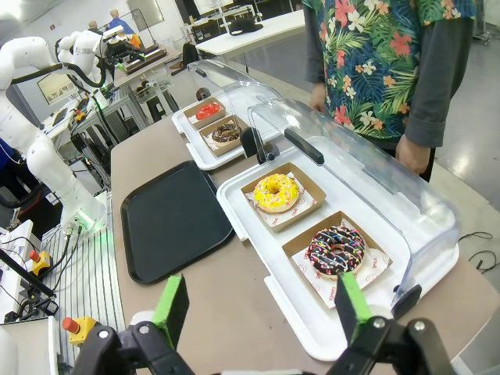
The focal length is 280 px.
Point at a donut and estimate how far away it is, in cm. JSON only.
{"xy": [276, 191], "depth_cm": 58.6}
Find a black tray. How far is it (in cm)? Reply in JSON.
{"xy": [174, 220], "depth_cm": 65.3}
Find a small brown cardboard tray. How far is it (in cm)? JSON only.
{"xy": [280, 223], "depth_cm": 54.5}
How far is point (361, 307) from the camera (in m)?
0.116
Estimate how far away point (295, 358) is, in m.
0.365
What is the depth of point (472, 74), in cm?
208.7
